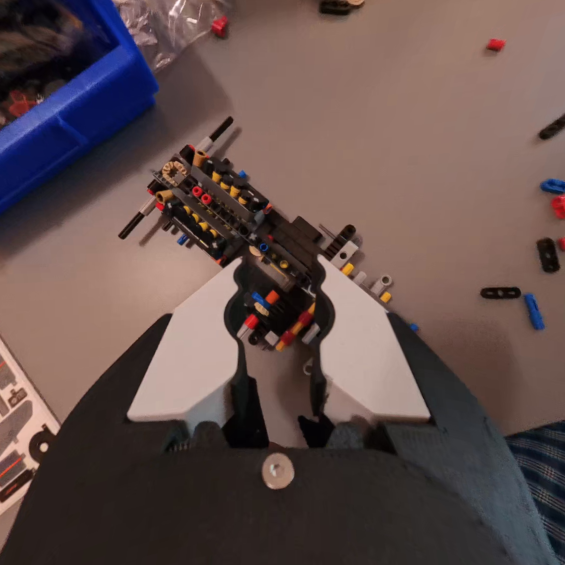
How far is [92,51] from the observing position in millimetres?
177

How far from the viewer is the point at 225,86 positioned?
8.32 inches

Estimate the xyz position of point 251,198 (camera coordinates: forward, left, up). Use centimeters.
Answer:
(17.2, 2.1, 5.4)

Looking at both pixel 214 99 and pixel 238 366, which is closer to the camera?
pixel 238 366

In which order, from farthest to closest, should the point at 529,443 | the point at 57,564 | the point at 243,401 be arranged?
the point at 529,443, the point at 243,401, the point at 57,564

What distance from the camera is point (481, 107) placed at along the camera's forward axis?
0.651 ft

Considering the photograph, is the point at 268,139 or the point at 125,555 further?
the point at 268,139

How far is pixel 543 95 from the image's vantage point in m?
0.197

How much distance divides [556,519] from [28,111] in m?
0.490

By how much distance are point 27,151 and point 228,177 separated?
0.128 m

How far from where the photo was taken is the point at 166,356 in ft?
0.251

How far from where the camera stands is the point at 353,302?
99 mm

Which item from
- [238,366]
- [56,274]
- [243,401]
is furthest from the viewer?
[56,274]

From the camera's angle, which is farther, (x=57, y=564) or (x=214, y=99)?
(x=214, y=99)

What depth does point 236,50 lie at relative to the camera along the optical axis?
214 millimetres

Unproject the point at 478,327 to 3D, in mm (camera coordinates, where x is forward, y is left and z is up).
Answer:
(184, -135, -31)

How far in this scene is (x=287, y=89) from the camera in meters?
0.208

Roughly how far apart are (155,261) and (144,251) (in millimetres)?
12

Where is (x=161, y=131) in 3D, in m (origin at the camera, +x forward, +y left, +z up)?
(0.211, 0.097, 0.119)

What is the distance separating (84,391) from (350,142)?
27.3 cm

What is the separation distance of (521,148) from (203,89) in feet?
0.792

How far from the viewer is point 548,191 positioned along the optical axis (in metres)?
0.190
